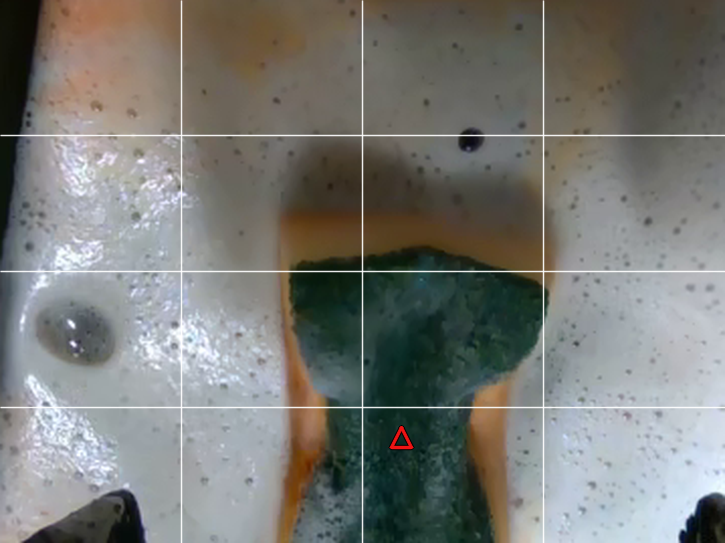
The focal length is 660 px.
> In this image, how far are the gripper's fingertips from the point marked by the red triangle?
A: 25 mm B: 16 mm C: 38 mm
C
